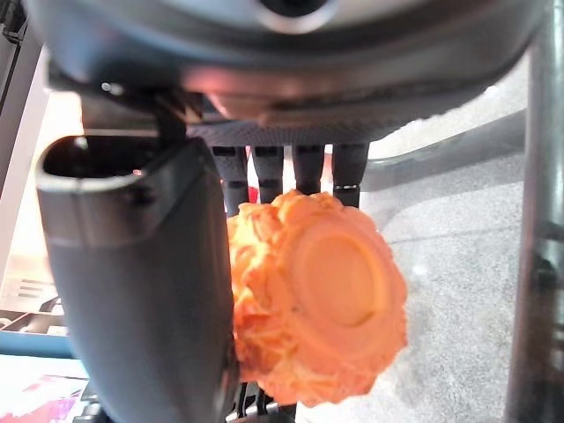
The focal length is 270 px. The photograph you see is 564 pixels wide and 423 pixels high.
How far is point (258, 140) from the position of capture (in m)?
0.105

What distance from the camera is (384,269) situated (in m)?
0.119

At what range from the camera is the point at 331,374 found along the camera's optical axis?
0.327ft

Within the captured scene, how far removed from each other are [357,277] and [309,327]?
3.0 cm

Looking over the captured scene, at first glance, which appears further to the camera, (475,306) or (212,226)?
(475,306)

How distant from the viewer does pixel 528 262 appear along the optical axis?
5.09 inches

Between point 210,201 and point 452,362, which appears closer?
point 210,201

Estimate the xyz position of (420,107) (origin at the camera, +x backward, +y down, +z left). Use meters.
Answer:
(-0.076, -0.032, -0.040)

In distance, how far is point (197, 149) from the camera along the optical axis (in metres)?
0.065

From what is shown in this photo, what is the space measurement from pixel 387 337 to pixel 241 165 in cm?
10.6

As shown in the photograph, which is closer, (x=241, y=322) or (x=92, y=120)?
(x=92, y=120)

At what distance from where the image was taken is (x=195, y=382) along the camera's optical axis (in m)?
0.071

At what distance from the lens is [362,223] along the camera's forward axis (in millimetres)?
126

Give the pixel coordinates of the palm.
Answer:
[317, 300]

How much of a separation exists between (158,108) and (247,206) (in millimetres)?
68

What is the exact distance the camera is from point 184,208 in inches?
2.39

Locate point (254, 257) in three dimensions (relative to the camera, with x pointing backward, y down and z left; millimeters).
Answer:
(-107, 15, 10)

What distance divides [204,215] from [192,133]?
0.045 meters
